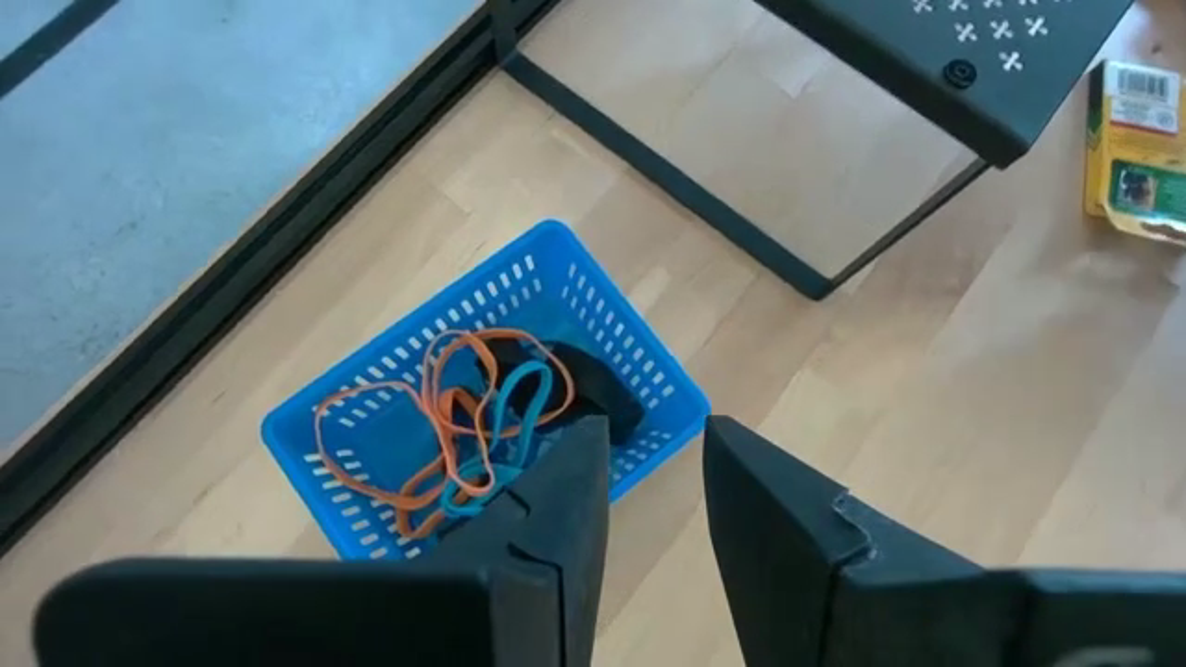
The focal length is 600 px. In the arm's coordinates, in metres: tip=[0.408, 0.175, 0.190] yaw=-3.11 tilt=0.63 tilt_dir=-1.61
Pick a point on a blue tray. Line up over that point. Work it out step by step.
Blue tray: at (380, 417)
Going straight down, the gripper lands at: (601, 488)
Offset right in the picture ≈ -0.108 m
Offset up in the picture ≈ 0.033 m
Picture right, in the arm's axes = (cos(yaw), sin(yaw)) = (cos(-3.11), sin(-3.11)) = (-1.000, -0.032)
Picture up, in the arm's axes = (-sin(yaw), cos(yaw)) = (0.032, -1.000)
Move = offset right × picture right + offset up × picture up = -0.108 × (-1.000, -0.032) + 0.033 × (0.032, -1.000) = (0.109, -0.030) m
New position = tip + move = (0.408, 0.175) + (0.109, -0.030) = (0.517, 0.145) m
Length of the move = √(0.109² + (-0.030)²) = 0.113 m
Already lined up (within 0.02 m)? 0.113 ≥ 0.02, so no
